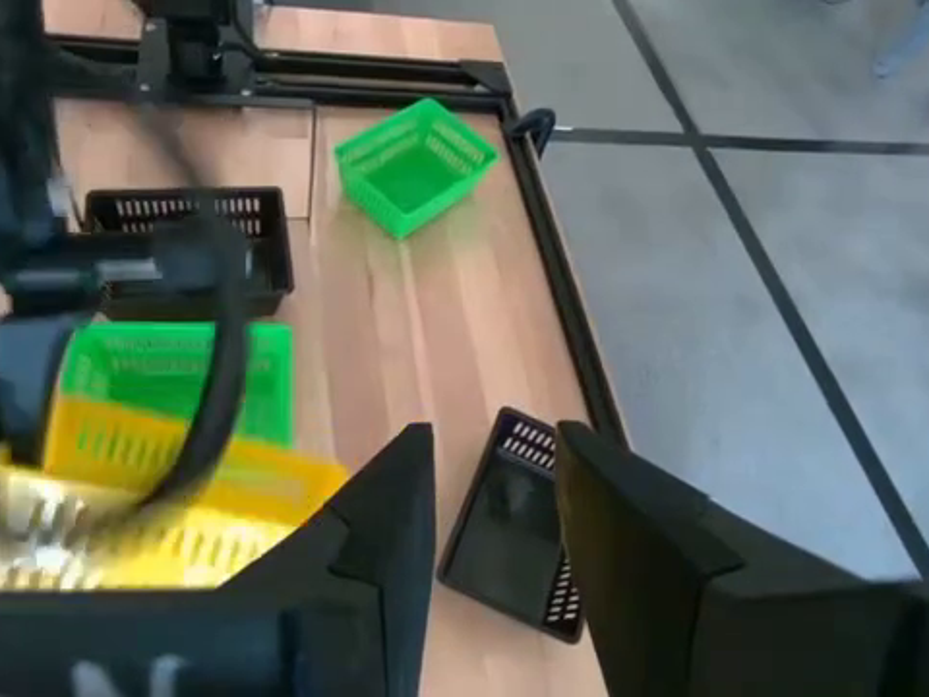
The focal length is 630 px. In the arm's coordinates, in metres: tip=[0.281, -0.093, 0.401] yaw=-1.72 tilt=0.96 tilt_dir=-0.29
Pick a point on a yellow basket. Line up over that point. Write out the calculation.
Yellow basket: pixel (111, 448)
Going straight down, the gripper lands at: (333, 689)
Gap right in the image ≈ -0.106 m
Gap up in the image ≈ 0.054 m
Image right, in the arm's axes = (cos(yaw), sin(yaw)) = (cos(-1.72), sin(-1.72)) = (-0.149, -0.989)
Image up, in the arm's axes = (-sin(yaw), cos(yaw)) = (0.989, -0.149)
Move = gap right × image right + gap up × image up = -0.106 × (-0.149, -0.989) + 0.054 × (0.989, -0.149) = (0.069, 0.097) m
Target = tip + move = (0.281, -0.093) + (0.069, 0.097) = (0.350, 0.004) m
Length of the move = √(0.069² + 0.097²) = 0.119 m
Lined up to begin with (within 0.02 m)? 0.119 ≥ 0.02, so no
